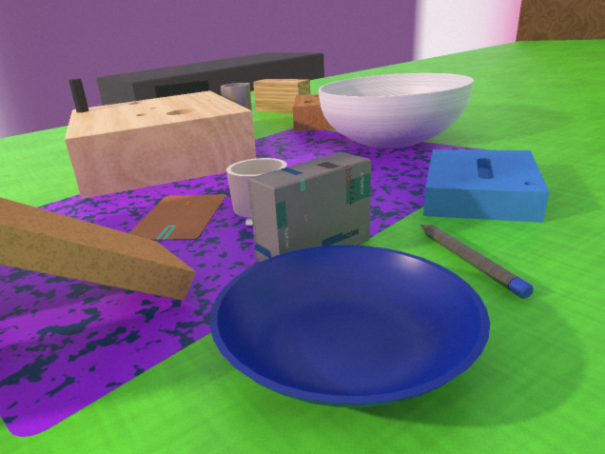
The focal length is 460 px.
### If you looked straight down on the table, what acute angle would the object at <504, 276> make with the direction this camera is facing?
about 19°

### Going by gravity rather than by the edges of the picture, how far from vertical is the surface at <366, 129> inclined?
about 36°

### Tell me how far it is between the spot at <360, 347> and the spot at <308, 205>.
about 0.09 m

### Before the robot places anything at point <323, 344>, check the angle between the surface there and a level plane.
about 0°

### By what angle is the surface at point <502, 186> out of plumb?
about 88°

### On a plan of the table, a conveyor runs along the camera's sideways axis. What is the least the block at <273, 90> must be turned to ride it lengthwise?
about 37°

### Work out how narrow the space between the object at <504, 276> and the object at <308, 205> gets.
about 0.03 m

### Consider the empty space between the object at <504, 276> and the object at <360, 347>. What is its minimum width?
about 0.04 m

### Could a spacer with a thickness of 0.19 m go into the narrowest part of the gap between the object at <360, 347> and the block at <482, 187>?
no

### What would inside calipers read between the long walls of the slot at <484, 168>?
about 0.01 m

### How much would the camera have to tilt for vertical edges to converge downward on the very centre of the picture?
about 66°

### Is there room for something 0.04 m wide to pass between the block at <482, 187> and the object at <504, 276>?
no

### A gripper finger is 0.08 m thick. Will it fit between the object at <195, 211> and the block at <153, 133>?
no

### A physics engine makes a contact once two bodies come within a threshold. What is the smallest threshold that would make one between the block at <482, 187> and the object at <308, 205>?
about 0.05 m

